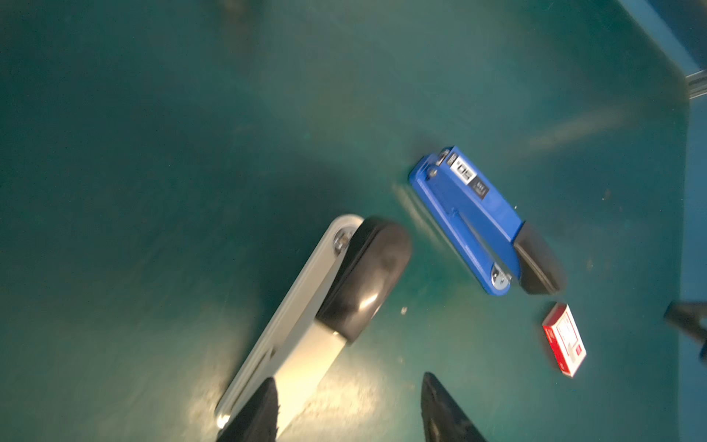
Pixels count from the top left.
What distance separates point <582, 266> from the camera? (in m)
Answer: Point <582, 266> sits 0.325 m from the camera.
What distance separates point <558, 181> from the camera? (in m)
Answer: Point <558, 181> sits 0.303 m from the camera.
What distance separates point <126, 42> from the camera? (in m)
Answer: Point <126, 42> sits 0.136 m from the camera.
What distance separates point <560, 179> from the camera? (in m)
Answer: Point <560, 179> sits 0.305 m from the camera.
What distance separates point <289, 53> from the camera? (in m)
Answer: Point <289, 53> sits 0.171 m from the camera.
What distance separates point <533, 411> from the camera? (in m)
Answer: Point <533, 411> sits 0.282 m from the camera.
